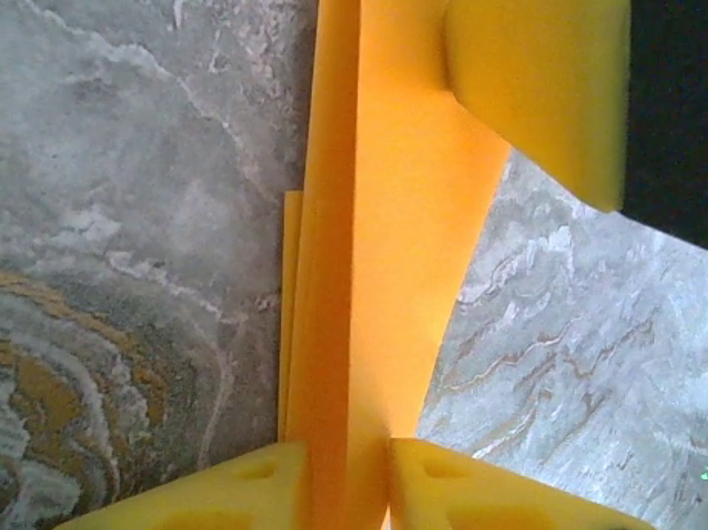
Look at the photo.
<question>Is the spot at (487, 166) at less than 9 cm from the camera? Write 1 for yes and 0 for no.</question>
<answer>0</answer>
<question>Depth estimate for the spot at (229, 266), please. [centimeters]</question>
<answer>8.3 cm</answer>
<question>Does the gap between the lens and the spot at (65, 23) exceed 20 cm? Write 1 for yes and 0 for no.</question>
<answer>0</answer>
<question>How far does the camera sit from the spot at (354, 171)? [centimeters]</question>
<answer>9.1 cm</answer>
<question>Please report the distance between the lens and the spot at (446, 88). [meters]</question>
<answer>0.100 m</answer>
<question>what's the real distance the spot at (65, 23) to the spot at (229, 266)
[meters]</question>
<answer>0.036 m</answer>
